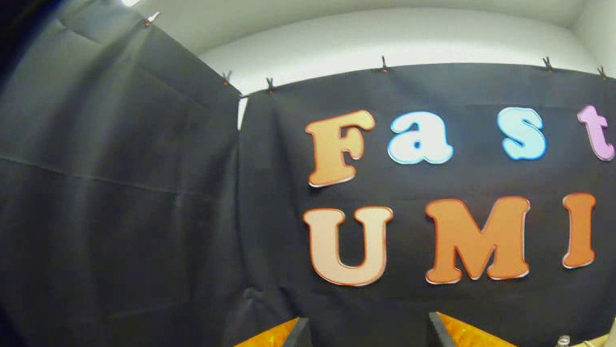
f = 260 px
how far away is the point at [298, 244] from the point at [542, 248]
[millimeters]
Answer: About 836 millimeters.
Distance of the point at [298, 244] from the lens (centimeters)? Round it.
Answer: Estimated at 89 centimeters.
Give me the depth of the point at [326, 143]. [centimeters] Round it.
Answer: About 93 centimeters from the camera.
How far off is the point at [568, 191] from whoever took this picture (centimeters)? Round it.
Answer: That's 50 centimeters.
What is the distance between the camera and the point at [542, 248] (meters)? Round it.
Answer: 0.51 meters.
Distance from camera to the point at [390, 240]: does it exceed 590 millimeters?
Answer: yes
